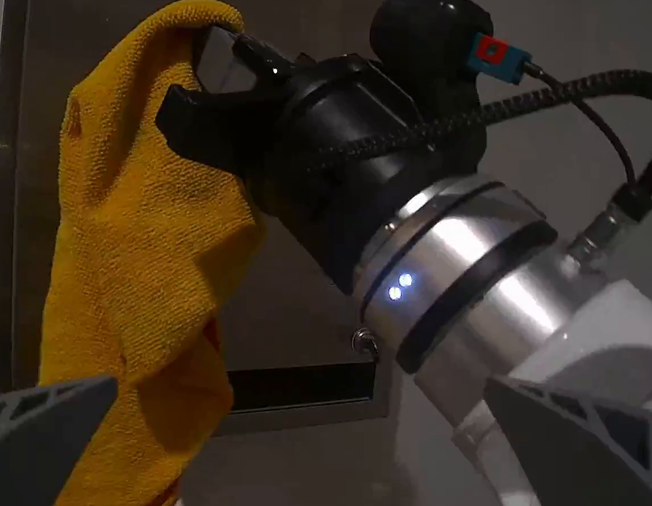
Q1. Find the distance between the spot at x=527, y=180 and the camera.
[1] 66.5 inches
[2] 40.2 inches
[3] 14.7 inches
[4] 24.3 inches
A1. [4]

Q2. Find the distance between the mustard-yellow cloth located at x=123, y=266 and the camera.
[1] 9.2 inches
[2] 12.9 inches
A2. [1]

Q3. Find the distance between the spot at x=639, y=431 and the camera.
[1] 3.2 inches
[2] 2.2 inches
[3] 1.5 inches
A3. [1]

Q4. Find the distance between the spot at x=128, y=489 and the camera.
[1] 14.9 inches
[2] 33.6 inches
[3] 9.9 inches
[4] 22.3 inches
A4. [3]

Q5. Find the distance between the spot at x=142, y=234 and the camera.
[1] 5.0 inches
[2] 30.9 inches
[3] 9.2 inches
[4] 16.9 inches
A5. [3]

